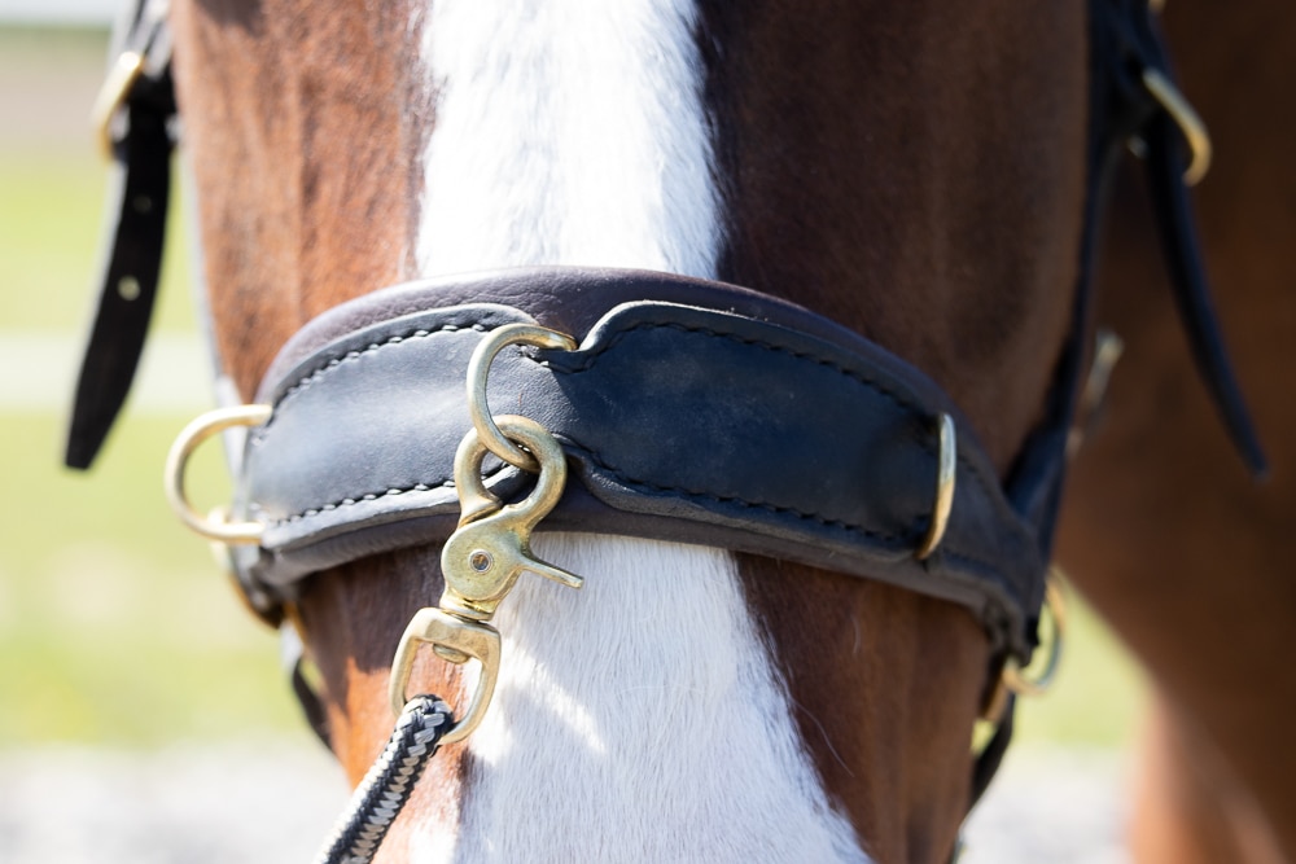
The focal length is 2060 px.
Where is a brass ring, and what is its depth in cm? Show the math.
Pixel: (480, 385)
Edges: (490, 451), (519, 324)
Size in the image = sqrt((519 - 490)**2 + (451 - 324)**2) = 130 px
Actual size ~ 3.3 cm
Depth = focal length * actual size / size in the image = 2060 * 3.3 / 130 = 52.3 cm
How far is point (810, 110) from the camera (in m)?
0.571
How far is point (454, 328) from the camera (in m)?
0.537
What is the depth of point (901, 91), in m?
0.590
